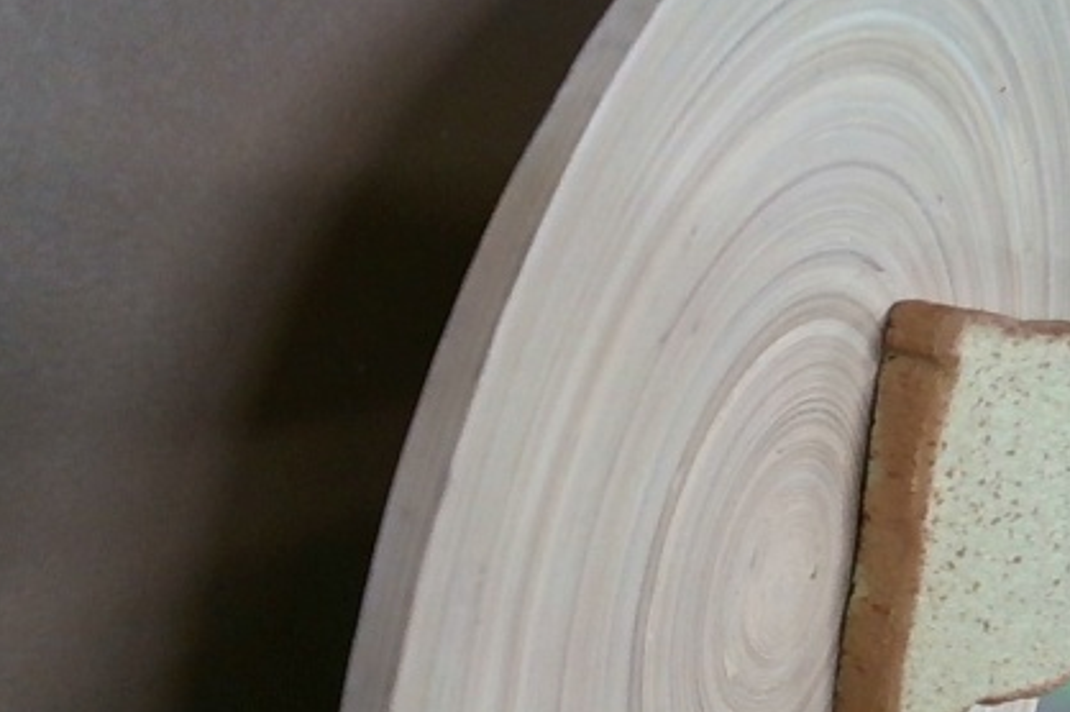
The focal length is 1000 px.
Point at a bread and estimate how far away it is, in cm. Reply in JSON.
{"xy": [1017, 526], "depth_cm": 26.3}
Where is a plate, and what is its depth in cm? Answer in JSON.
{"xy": [769, 349], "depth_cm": 19.6}
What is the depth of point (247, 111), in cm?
11.7
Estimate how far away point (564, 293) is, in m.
0.114
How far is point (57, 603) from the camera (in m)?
0.110
